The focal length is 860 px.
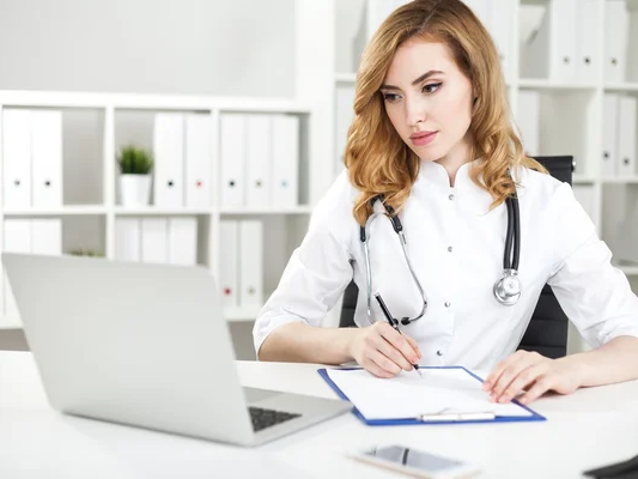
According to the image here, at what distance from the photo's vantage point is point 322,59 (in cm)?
311

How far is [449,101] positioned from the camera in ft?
5.39

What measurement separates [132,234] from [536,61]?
5.56 ft

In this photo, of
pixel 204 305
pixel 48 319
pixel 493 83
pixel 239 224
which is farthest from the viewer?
pixel 239 224

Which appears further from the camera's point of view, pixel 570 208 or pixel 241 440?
pixel 570 208

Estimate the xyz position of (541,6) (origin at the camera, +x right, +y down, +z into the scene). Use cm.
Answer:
(93, -97, 361)

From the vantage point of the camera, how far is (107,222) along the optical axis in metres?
2.94

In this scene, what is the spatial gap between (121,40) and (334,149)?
97 cm

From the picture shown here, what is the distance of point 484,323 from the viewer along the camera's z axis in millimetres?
1702

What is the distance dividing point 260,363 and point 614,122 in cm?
239

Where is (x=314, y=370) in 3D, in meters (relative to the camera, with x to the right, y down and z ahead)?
(-0.01, 0.21, 1.39)

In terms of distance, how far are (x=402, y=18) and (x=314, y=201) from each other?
4.77 feet

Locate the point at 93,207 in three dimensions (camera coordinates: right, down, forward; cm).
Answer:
(-76, -11, 293)

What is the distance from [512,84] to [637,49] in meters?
0.81

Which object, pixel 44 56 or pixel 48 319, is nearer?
pixel 48 319

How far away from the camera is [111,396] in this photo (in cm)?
105

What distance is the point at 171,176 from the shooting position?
2.98 m

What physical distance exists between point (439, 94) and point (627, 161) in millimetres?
2027

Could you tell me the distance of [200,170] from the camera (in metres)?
3.00

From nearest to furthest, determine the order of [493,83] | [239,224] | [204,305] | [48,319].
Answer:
1. [204,305]
2. [48,319]
3. [493,83]
4. [239,224]

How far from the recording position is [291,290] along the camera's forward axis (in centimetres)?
172

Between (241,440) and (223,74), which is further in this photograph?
(223,74)

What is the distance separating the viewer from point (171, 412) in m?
1.01
